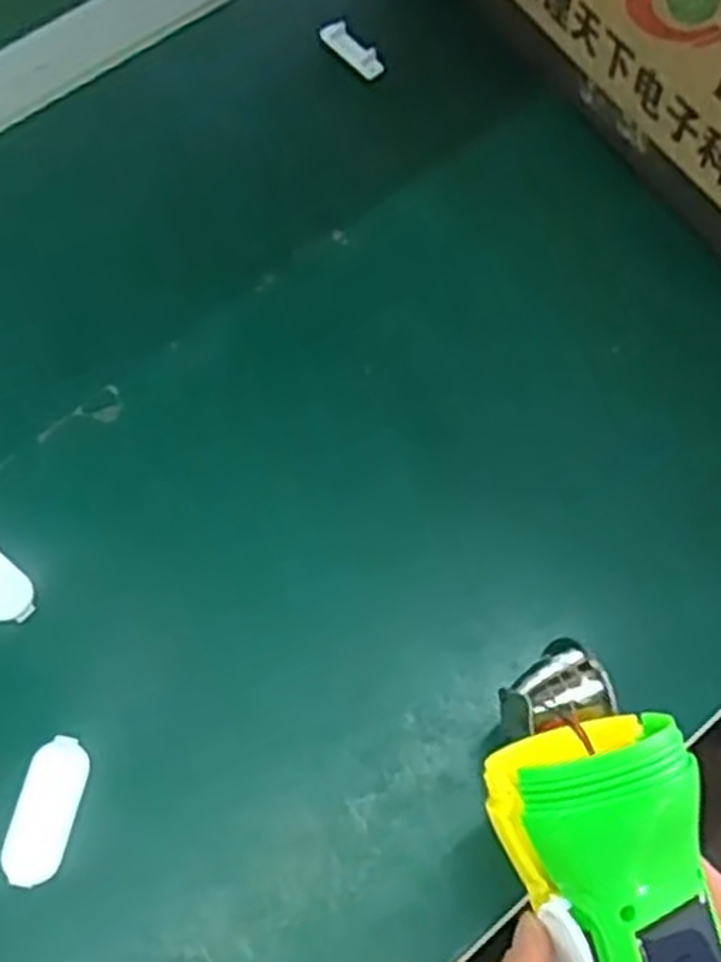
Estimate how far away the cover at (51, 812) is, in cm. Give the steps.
Opposite edges: (72, 737), (21, 889)
Real size ~ 5.4 cm
Size in the image = sqrt((72 - 21)**2 + (889 - 737)**2) = 160 px
Focal length ~ 990 px
Depth = focal length * real size / size in the image = 990 * 5.4 / 160 = 33.4 cm
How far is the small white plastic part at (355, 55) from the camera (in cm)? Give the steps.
Opposite edges: (324, 25), (382, 76)
Real size ~ 3.6 cm
Size in the image = sqrt((382 - 324)**2 + (76 - 25)**2) = 77 px
Depth = focal length * real size / size in the image = 990 * 3.6 / 77 = 46.3 cm
